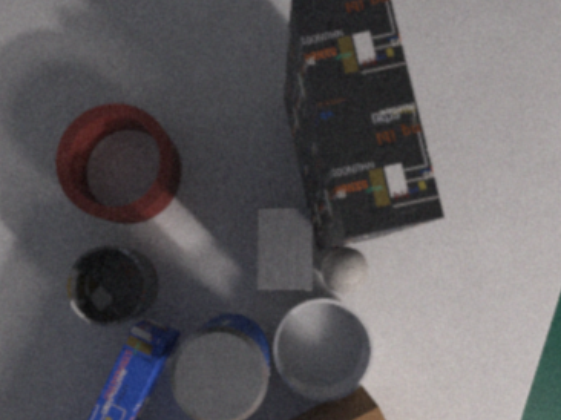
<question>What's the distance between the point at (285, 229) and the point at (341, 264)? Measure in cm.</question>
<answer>8.9</answer>
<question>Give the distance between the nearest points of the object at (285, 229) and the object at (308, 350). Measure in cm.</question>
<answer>1.1</answer>
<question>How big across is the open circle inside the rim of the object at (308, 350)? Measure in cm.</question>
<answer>7.5</answer>
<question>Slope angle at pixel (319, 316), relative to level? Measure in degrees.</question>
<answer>0</answer>
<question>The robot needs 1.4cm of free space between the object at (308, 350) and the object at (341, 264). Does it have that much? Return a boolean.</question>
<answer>false</answer>
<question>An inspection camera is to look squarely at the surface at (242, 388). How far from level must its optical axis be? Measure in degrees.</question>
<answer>90</answer>
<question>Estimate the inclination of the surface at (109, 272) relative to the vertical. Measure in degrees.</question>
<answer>90</answer>
